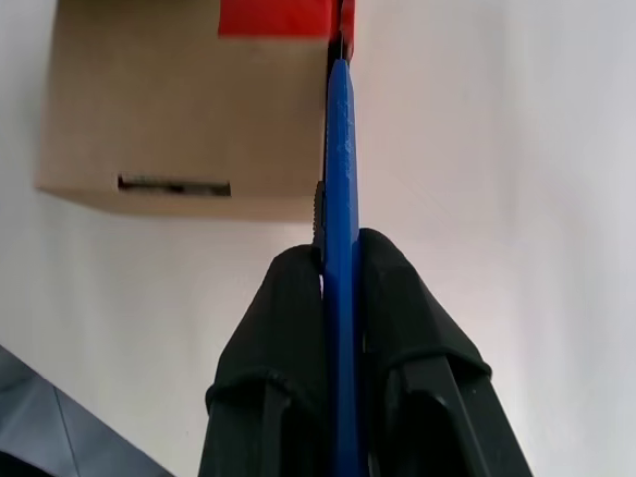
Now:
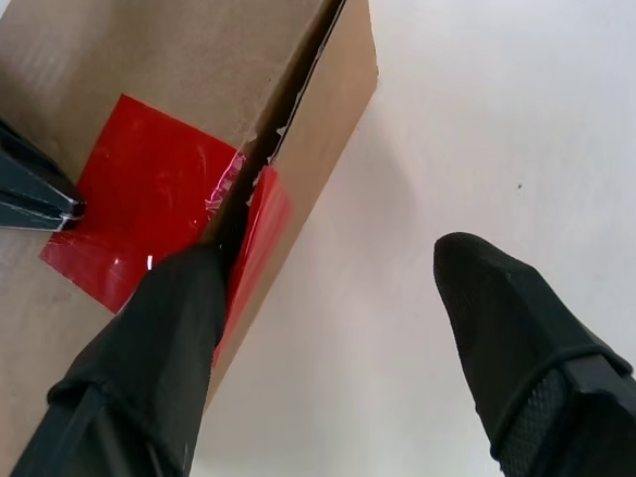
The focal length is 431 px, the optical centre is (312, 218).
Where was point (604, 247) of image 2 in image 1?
[501, 188]
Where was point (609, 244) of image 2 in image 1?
[504, 186]
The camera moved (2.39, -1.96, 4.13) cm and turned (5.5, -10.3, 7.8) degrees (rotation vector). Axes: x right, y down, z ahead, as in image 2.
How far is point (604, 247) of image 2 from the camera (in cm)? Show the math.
Same point in image 1: (501, 188)
Lens distortion: small
With the camera's turn undone = (501, 188) rotated by (-5.5, 10.3, -7.8) degrees = (597, 195)
Shift in y = 195 - 247 = -52 px
Pixels from centre = 195 - 218 = -23 px
Depth = (focal length * move down - pixels from centre * move ahead) / shift = (431 * (-1.96) - (-23) * 4.13) / (-52) = (-844.76 - (-94.99)) / (-52) = -749.77 / (-52) = 14.4 cm
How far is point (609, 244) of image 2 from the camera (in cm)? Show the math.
Same point in image 1: (504, 186)
Lens distortion: small
With the camera's turn undone = (504, 186) rotated by (-5.5, 10.3, -7.8) degrees = (600, 192)
Shift in y = 192 - 244 = -52 px
Pixels from centre = 192 - 218 = -26 px
Depth = (focal length * move down - pixels from centre * move ahead) / shift = (431 * (-1.96) - (-26) * 4.13) / (-52) = (-844.76 - (-107.38)) / (-52) = -737.38 / (-52) = 14.2 cm
